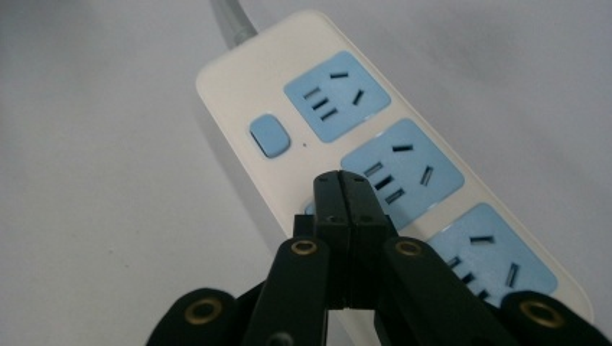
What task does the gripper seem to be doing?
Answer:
It seems to be reaching toward the power strip with its fingers closed, perhaps to press a switch.
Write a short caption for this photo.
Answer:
A closed black gripper in front of a white power strip with light blue socket panels.
Quick check: the small rounded blue switch button at (x=267, y=134) wider than 0.026 metres? (Y/N)
Answer:
N
What's the range from the camera to the small rounded blue switch button at (x=267, y=134)? Round it. Reply in plain English.
Answer:
It's roughly 0.13 metres from the lens.
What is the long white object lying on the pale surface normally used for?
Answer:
It is used to plug several electrical devices into one power source.
